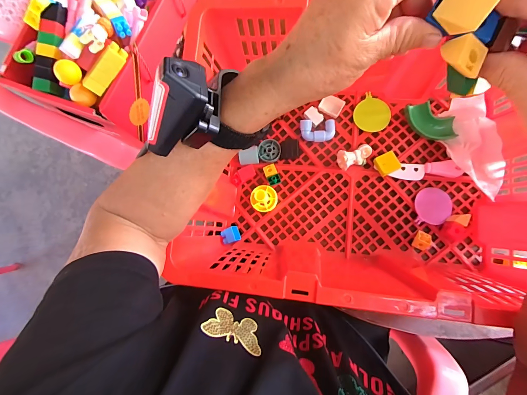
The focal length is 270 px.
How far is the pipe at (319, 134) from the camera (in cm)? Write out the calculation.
Edge pixels: (300, 130), (335, 130)
True span ≈ 5.9 cm
Apparent span = 335 - 300 = 35 px
Distance from the camera = focal length · true span / apparent span = 270 · 5.9 / 35 = 45.5 cm
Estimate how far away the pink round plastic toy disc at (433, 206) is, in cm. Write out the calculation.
Edge pixels: (414, 206), (452, 206)
True span ≈ 6.1 cm
Apparent span = 452 - 414 = 38 px
Distance from the camera = focal length · true span / apparent span = 270 · 6.1 / 38 = 43.3 cm
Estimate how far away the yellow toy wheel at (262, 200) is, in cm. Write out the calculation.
Edge pixels: (249, 198), (278, 198)
True span ≈ 4.6 cm
Apparent span = 278 - 249 = 29 px
Distance from the camera = focal length · true span / apparent span = 270 · 4.6 / 29 = 42.8 cm
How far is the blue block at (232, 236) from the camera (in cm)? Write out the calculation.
Edge pixels: (221, 239), (239, 231)
True span ≈ 3.3 cm
Apparent span = √((239 - 221)² + (239 - 231)²) = 20 px
Distance from the camera = focal length · true span / apparent span = 270 · 3.3 / 20 = 44.5 cm
